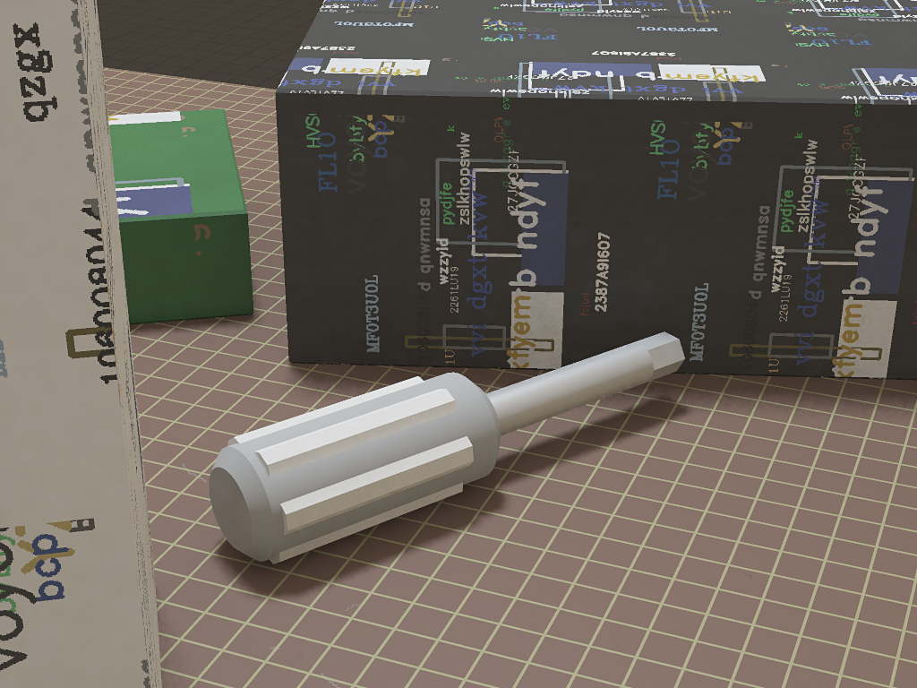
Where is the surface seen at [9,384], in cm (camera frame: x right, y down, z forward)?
(-4.8, 0.4, 16.4)

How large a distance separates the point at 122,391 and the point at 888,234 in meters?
0.212

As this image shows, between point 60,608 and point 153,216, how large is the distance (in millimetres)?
206

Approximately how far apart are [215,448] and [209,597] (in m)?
0.054

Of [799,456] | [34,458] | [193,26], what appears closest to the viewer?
[34,458]

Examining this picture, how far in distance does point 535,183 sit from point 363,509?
91 millimetres

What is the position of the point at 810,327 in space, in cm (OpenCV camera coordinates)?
(8.1, -0.4, 35.3)

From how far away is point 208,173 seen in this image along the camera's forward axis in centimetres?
39.9

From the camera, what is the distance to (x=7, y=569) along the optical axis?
0.571 feet

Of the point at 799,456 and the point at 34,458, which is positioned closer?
the point at 34,458

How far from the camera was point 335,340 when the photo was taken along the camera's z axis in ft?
1.185

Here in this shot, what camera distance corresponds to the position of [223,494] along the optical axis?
28.6cm

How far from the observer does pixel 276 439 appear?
28.6 centimetres

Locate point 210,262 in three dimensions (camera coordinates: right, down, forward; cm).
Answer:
(-6.1, -2.0, 38.0)

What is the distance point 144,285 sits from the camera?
1.244 feet

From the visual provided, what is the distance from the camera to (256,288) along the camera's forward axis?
0.404 metres

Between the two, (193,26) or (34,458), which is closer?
(34,458)

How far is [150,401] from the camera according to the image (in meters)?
0.348

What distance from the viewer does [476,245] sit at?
1.143 feet

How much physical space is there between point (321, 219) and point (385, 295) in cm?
2.3

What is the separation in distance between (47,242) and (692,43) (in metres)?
0.241

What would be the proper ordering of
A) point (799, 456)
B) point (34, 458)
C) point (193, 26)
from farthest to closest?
point (193, 26), point (799, 456), point (34, 458)
